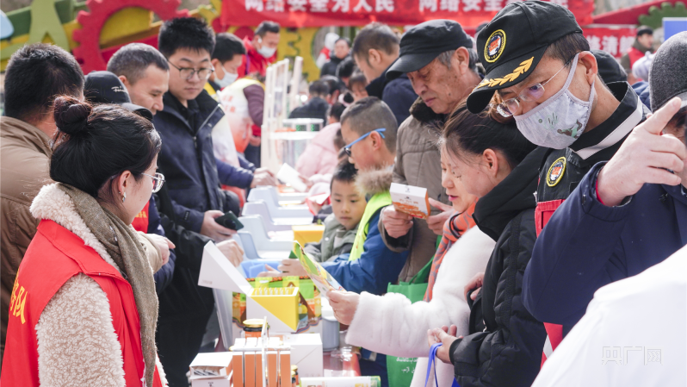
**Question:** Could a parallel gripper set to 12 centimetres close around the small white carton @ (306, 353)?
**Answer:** yes

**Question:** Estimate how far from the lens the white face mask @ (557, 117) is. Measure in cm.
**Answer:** 144.5 centimetres

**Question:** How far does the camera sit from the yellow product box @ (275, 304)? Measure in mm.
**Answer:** 2044 millimetres

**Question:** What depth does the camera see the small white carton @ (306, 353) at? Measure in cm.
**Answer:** 196.8 centimetres

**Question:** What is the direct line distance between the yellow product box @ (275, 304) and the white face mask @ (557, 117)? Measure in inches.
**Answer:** 35.0 inches

